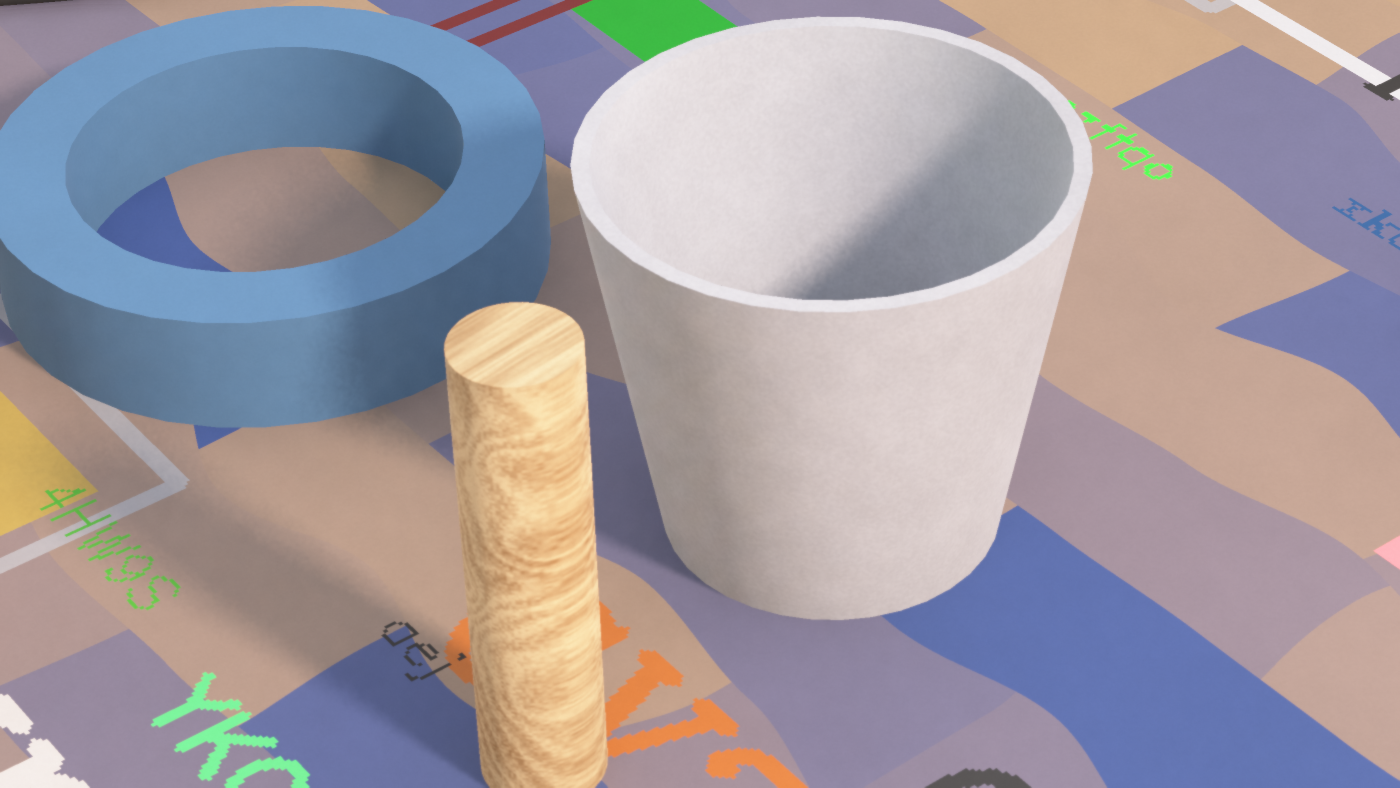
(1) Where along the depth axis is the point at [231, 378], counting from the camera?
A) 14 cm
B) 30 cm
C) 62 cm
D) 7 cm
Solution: C) 62 cm
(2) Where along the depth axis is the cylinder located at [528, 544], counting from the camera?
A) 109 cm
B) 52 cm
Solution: B) 52 cm
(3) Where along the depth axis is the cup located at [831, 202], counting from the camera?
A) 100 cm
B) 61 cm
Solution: B) 61 cm
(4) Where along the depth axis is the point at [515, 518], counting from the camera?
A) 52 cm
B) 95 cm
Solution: A) 52 cm
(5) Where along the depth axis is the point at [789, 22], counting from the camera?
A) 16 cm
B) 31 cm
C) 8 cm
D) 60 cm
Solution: D) 60 cm
